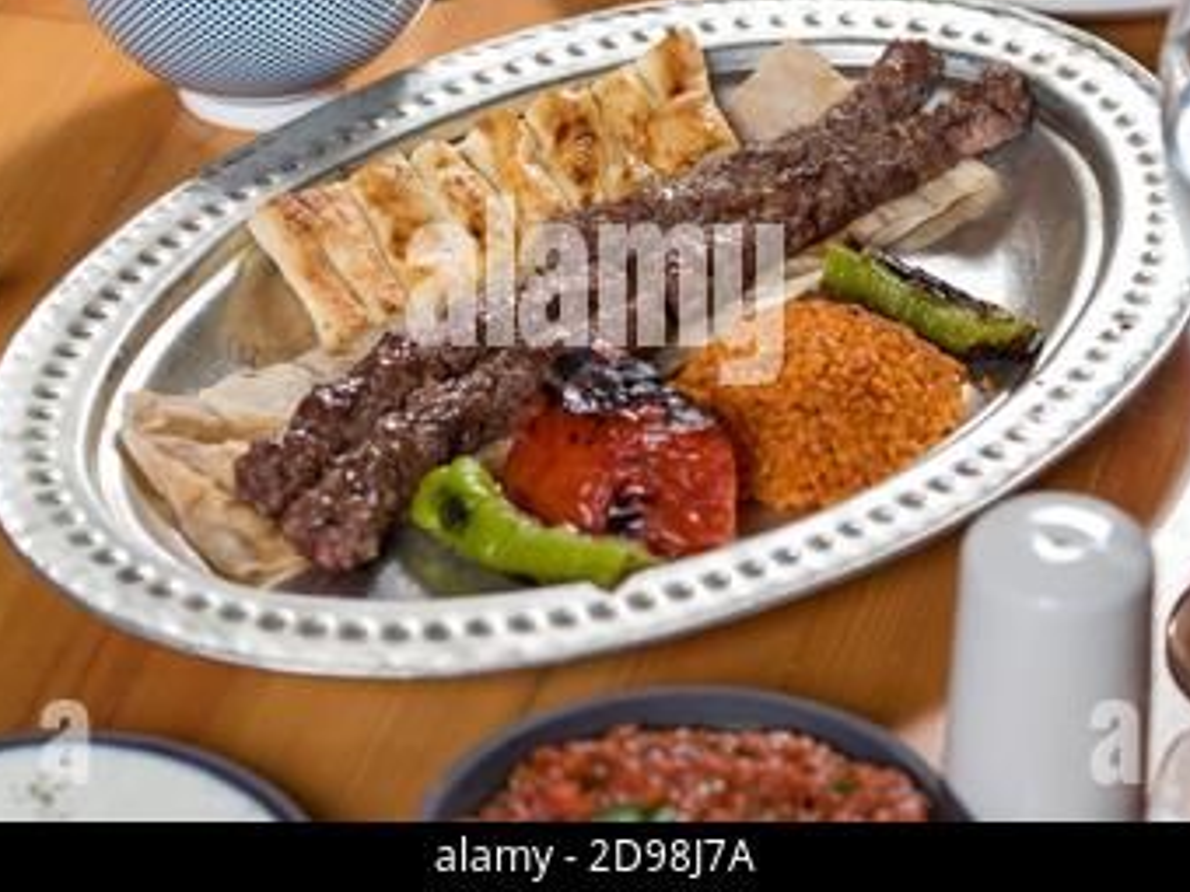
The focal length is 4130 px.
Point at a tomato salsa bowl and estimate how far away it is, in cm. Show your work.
Location: (715, 750)
Opposite edges: (435, 785), (925, 764)
Size in the image = sqrt((925 - 435)^2 + (785 - 764)^2) = 490 px
Actual size: about 11.9 cm
Depth = focal length * actual size / size in the image = 4130 * 11.9 / 490 = 100.3 cm
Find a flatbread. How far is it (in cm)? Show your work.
Location: (488, 190)
Opposite edges: (292, 285), (708, 85)
Size in the image = sqrt((708 - 292)^2 + (285 - 85)^2) = 462 px
Actual size: about 13.6 cm
Depth = focal length * actual size / size in the image = 4130 * 13.6 / 462 = 121.6 cm
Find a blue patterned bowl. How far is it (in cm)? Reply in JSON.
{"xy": [253, 19], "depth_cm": 124.7}
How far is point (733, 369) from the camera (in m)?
1.135
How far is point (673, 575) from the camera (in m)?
1.071
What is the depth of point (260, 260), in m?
1.212
